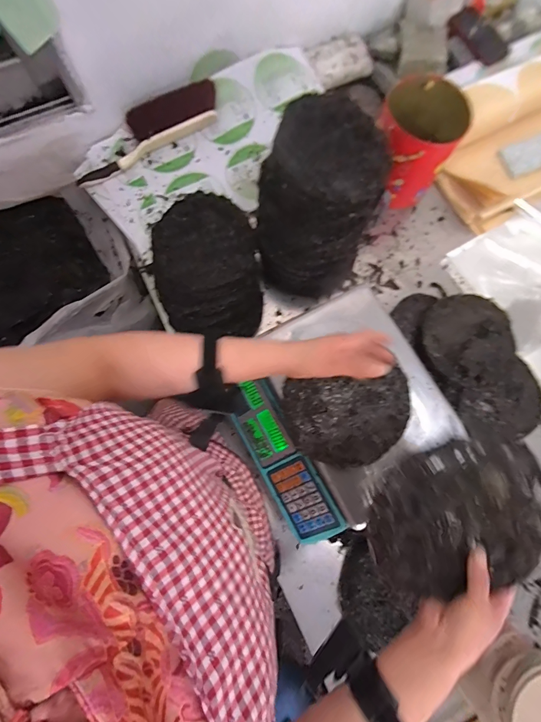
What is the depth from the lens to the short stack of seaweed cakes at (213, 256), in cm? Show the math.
Edges: (202, 191), (202, 334)
True size parallel to the image plane ≈ 29.2 cm
Apparent size = 334 - 191 = 143 px
Focal length ≈ 340 px
Distance = focal length · true size / apparent size = 340 · 29.2 / 143 = 69.4 cm
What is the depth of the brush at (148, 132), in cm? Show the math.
Edges: (77, 180), (215, 104)
True size parallel to the image plane ≈ 36.1 cm
Apparent size = √((215 - 77)² + (180 - 104)²) = 158 px
Distance = focal length · true size / apparent size = 340 · 36.1 / 158 = 77.7 cm
